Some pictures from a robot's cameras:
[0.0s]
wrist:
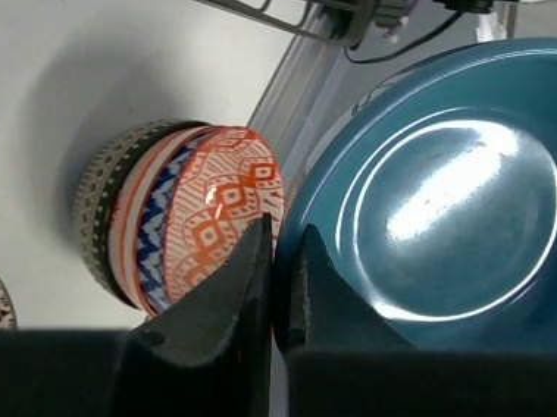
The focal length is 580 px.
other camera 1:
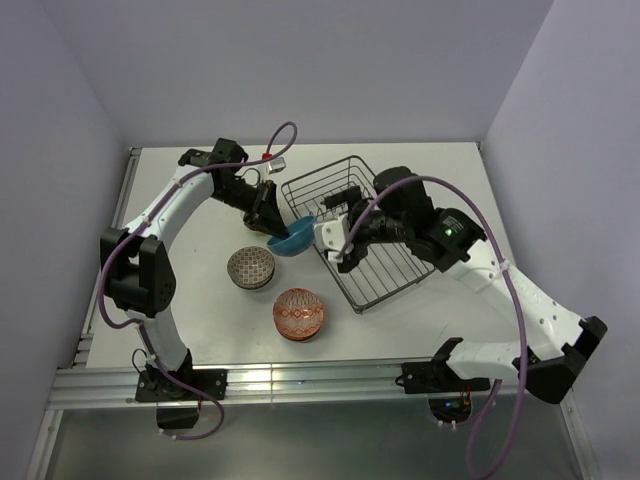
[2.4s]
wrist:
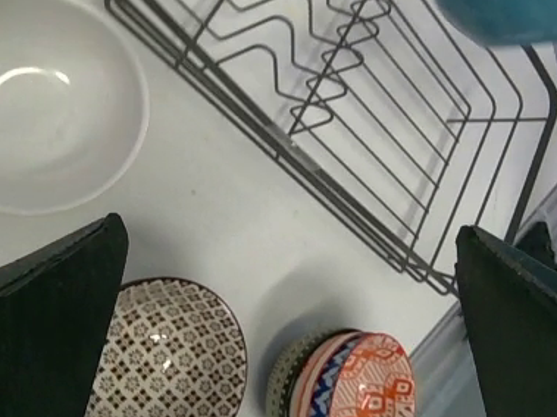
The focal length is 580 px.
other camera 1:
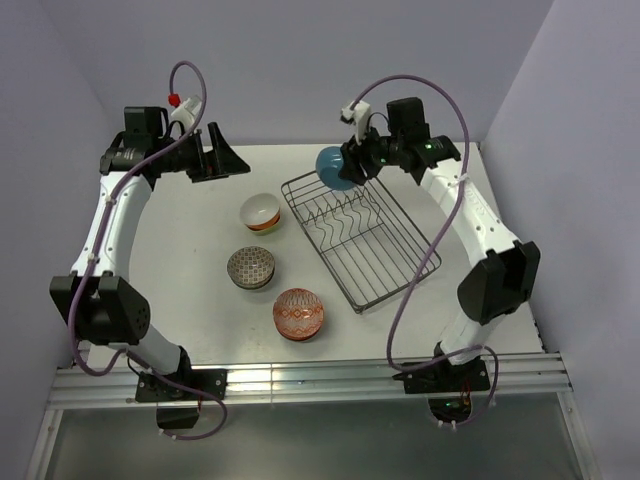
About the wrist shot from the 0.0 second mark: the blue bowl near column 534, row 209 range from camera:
6.7 inches
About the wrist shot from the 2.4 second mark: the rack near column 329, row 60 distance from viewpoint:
20.4 inches
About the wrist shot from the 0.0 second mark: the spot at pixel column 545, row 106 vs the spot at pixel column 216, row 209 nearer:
The spot at pixel column 545, row 106
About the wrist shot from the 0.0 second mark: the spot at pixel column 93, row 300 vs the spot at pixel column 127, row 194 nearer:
The spot at pixel column 127, row 194
